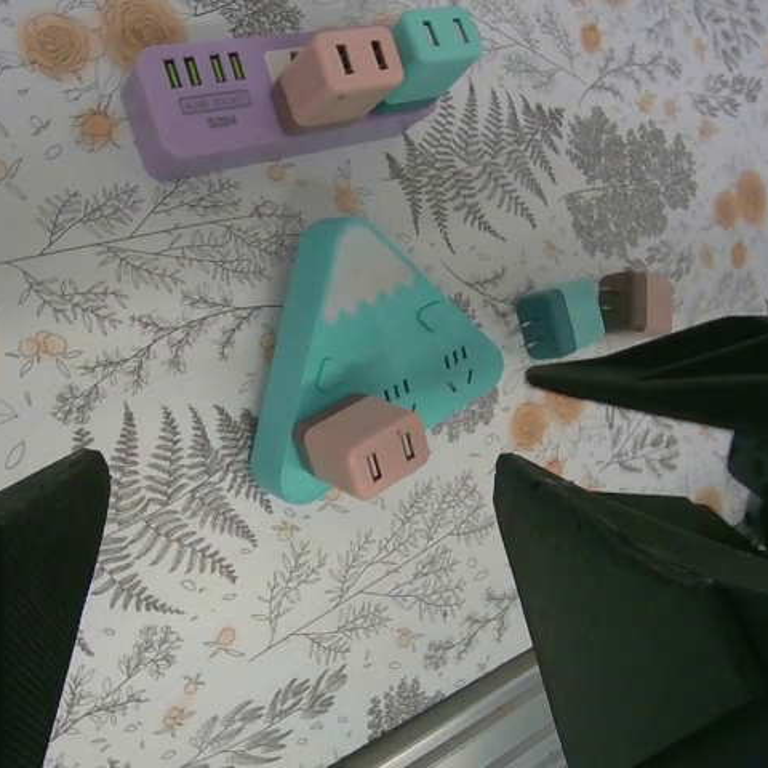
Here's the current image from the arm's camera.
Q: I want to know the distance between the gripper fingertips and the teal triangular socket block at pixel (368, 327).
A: 0.157 m
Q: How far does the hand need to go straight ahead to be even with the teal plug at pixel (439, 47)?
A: 0.209 m
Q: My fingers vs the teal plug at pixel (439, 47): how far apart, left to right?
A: 0.060 m to the right
